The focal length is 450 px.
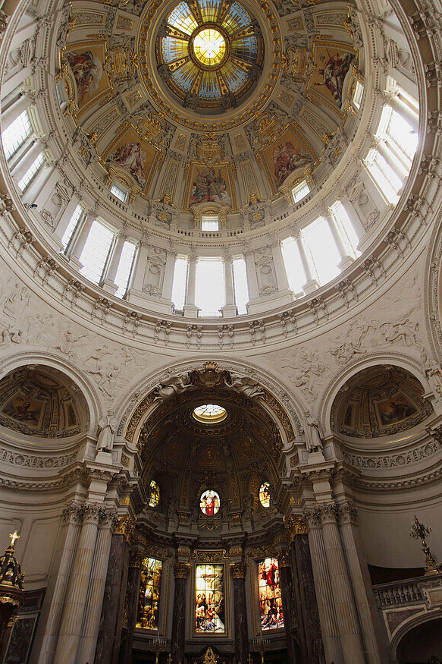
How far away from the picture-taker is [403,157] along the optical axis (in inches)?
720

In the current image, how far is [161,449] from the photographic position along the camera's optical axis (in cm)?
2187

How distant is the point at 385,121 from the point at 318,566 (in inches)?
715

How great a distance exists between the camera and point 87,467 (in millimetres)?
15676

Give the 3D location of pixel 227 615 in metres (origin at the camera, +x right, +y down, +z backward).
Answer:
(0.29, 12.25, -19.97)

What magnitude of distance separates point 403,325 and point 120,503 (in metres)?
12.1

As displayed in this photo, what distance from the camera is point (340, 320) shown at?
18788 mm

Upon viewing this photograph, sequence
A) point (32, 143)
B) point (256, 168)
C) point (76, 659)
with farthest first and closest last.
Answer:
point (256, 168) > point (32, 143) > point (76, 659)

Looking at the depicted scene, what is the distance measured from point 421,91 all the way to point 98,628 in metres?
19.7

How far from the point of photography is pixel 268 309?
21.3 metres

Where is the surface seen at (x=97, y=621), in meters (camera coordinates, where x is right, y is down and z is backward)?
(-3.73, 8.70, -13.87)

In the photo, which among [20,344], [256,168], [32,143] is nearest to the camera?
[20,344]

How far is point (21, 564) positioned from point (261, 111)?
26511 mm

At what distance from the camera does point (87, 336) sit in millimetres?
18513

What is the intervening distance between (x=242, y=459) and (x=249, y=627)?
6867mm

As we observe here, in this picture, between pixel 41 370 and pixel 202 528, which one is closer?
pixel 41 370

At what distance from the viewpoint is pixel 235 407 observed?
826 inches

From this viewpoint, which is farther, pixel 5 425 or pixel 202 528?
pixel 202 528

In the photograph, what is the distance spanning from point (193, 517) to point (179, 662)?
568 centimetres

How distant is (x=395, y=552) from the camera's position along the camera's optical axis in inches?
618

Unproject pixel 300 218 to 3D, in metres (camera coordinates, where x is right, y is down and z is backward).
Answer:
(4.37, -6.22, -24.29)

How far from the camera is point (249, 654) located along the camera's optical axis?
18.8 metres
